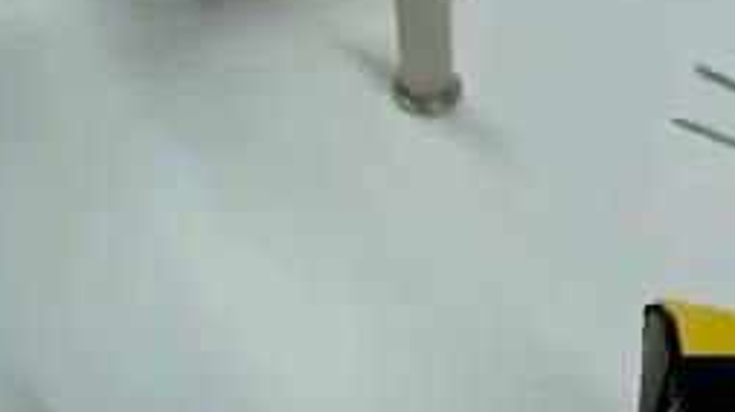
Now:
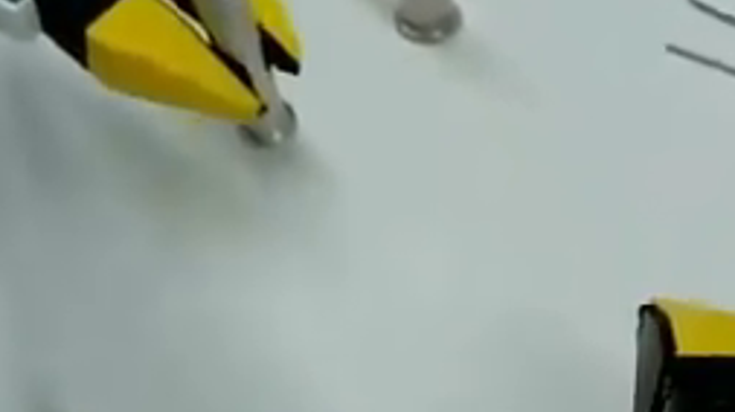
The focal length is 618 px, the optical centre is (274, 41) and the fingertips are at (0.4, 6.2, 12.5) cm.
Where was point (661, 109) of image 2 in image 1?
[667, 184]
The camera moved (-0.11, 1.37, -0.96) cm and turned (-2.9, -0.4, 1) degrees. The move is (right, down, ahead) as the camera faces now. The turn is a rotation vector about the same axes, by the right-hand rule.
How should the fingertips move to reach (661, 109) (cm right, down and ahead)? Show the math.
Match in image 1: (667, 184)
Lens distortion: too large to triangulate
Depth by eye ~ 18.2 cm
Right of the camera ~ 13.3 cm
Down from the camera ~ 2.3 cm
From the fingertips = (right, down, depth) - fingertips = (13.3, 2.3, 18.2) - (0.4, 6.2, 12.5) = (12.9, -3.9, 5.7) cm
Between the fingers? no
